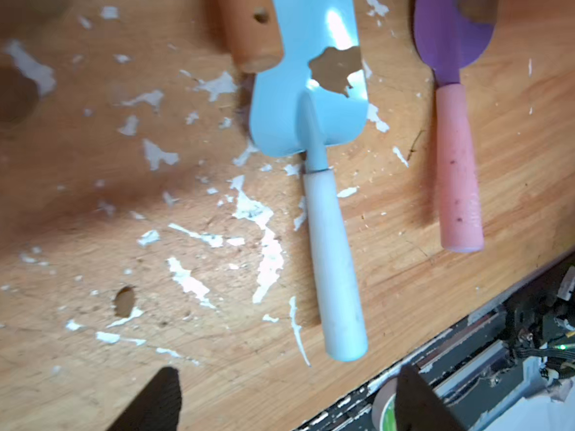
Lining up the fingers on the light-blue trowel at [309, 65] means moving them 1.4cm right and 6.8cm up.
